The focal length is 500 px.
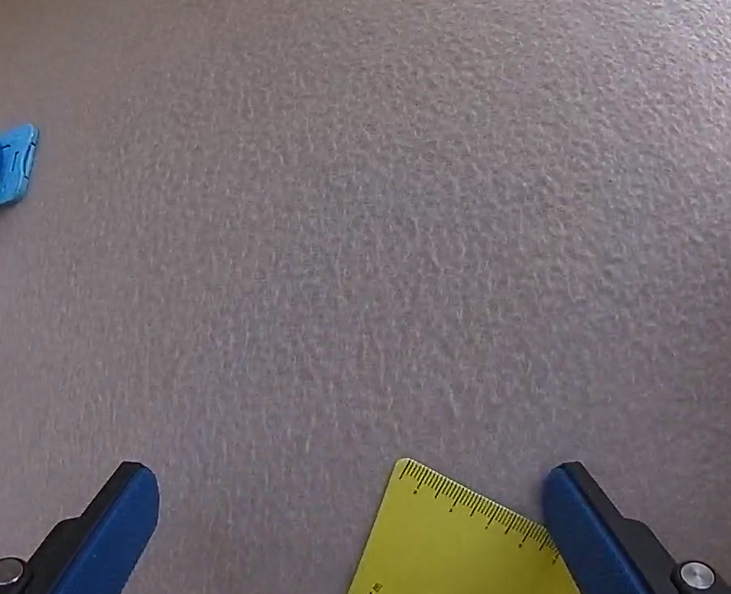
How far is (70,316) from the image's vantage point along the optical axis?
0.484 ft

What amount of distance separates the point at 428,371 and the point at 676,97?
113 mm

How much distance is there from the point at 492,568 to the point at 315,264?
0.09 m

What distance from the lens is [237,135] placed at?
0.15 metres

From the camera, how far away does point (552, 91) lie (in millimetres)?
131

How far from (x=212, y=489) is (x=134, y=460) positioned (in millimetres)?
28

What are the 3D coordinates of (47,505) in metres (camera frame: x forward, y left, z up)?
(0.136, 0.109, -0.070)

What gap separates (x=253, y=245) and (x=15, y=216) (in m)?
0.11

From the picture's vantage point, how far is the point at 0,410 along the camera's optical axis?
0.484ft

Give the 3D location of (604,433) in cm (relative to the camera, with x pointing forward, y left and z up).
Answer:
(11.0, -5.9, -3.3)

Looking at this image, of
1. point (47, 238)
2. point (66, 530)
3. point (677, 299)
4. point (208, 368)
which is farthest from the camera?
point (47, 238)

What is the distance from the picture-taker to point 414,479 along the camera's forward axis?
4.62 inches

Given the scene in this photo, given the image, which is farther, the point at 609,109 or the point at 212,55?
the point at 212,55

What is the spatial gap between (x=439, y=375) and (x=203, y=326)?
67 mm

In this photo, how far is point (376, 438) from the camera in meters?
0.12

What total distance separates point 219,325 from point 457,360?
0.215 feet

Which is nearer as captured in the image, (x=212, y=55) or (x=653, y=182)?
(x=653, y=182)

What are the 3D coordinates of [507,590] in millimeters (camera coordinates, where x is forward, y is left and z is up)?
(106, -36, -73)

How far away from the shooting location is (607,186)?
12.3cm

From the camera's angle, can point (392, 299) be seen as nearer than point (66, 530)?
No

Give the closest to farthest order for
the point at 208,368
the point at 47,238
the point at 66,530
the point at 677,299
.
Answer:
the point at 66,530
the point at 677,299
the point at 208,368
the point at 47,238

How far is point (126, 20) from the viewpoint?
0.576 feet

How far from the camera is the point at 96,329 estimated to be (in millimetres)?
144
